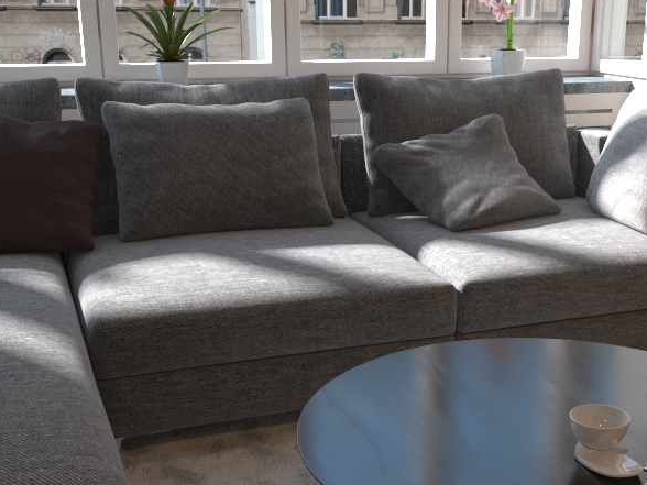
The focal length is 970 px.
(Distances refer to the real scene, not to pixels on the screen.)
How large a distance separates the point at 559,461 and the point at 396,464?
25cm

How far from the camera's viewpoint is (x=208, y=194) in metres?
3.00

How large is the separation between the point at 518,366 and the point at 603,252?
1.13 m

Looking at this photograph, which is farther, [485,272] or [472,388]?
[485,272]

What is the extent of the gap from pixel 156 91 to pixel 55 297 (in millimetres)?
957

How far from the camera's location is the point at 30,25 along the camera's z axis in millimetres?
55983

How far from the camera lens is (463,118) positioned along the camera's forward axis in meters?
3.41

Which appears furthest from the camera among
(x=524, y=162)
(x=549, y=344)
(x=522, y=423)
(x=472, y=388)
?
(x=524, y=162)

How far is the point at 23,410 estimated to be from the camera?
1761 millimetres

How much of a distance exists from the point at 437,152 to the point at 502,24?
5010cm

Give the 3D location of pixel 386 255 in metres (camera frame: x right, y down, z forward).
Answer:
(0.18, 0.04, 2.79)

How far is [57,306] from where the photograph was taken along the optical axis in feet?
7.88

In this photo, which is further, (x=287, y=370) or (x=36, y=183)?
(x=36, y=183)

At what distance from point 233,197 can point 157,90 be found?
46 cm

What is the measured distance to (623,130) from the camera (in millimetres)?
3200

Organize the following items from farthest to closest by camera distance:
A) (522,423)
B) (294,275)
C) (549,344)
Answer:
(294,275)
(549,344)
(522,423)

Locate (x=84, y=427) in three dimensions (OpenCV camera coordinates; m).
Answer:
(-0.41, 0.32, 1.72)

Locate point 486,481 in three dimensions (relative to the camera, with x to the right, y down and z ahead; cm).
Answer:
(24, 35, 138)

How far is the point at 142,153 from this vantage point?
298cm

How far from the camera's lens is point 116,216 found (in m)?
3.07

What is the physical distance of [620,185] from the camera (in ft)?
10.2

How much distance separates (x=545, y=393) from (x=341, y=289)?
93 cm

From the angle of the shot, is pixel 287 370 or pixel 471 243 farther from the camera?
pixel 471 243
